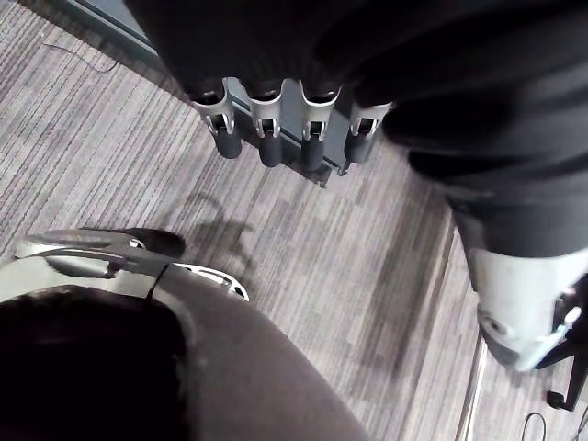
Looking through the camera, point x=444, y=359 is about 80.8 cm away.
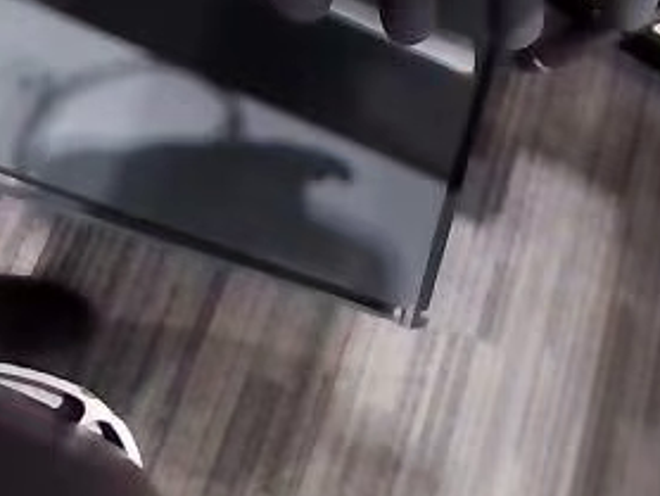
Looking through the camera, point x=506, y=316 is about 68.7 cm away.
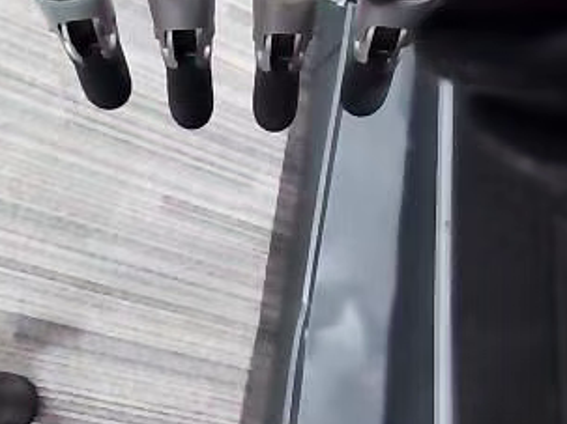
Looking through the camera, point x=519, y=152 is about 8.5 cm away.
